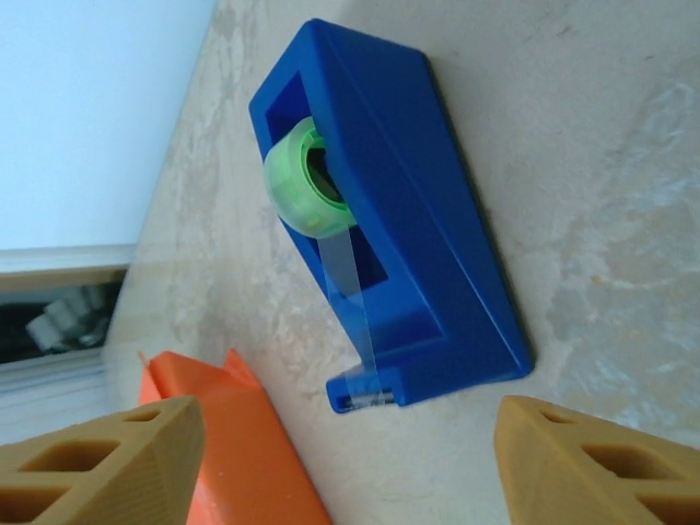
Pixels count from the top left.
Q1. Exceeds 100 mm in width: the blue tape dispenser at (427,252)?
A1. No.

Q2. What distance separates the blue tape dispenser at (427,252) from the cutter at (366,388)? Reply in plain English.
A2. Between the blue tape dispenser at (427,252) and the cutter at (366,388), the distance is 53 mm.

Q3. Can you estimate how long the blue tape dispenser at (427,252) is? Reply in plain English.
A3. Along its longest axis, the blue tape dispenser at (427,252) measures 141 mm.

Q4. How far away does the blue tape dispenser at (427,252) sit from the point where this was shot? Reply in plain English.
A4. The depth of the blue tape dispenser at (427,252) is 156 mm.

